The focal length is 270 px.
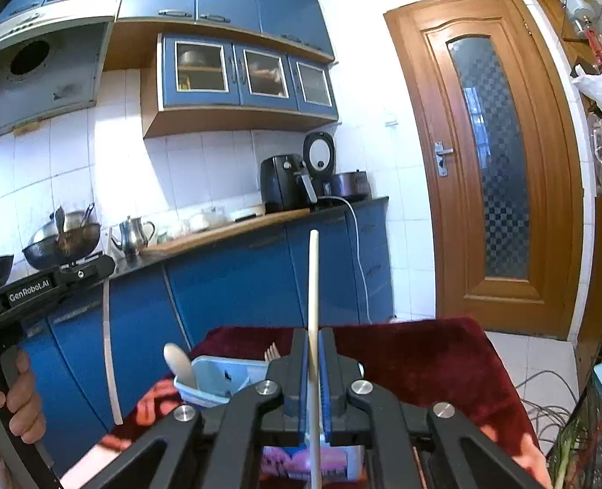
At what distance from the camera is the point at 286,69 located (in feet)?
4.052

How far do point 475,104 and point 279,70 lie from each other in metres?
1.012

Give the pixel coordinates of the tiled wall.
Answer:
(70,149)

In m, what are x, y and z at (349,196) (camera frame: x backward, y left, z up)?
(-1.398, -0.259, 0.257)

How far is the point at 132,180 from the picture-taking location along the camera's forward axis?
1013mm

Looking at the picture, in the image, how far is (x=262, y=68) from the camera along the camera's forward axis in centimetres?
113.7

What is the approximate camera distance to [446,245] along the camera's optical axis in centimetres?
127.8

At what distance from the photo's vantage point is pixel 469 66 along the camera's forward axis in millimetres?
918

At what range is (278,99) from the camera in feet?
3.948

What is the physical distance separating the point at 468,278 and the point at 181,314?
53.24 inches

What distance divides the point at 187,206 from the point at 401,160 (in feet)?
3.782

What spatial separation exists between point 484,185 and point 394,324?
1.033m

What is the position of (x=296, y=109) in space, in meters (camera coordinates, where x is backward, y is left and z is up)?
(-1.285, 0.029, 0.716)

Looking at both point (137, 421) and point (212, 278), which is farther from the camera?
point (212, 278)

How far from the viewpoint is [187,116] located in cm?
97.9

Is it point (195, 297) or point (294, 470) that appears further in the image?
point (195, 297)

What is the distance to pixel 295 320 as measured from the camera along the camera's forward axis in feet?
3.353

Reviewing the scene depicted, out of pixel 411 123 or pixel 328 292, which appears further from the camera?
pixel 411 123
